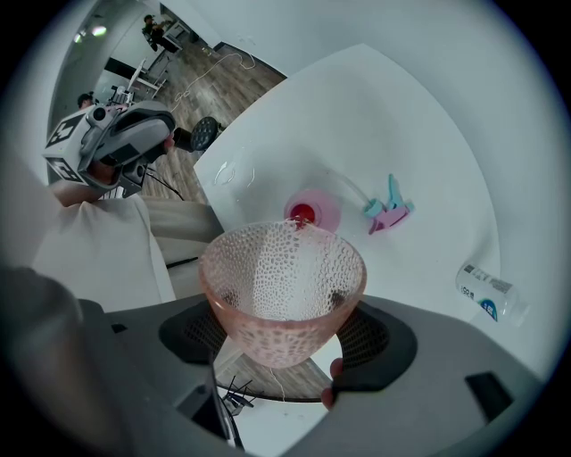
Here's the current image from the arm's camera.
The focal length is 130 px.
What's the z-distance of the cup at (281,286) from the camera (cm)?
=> about 10.3 centimetres
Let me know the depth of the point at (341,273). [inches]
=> about 3.1 inches
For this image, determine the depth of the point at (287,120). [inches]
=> about 9.7 inches
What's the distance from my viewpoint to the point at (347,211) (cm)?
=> about 23.3 centimetres
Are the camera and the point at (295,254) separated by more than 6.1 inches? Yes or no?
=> no
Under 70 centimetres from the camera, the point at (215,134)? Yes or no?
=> no
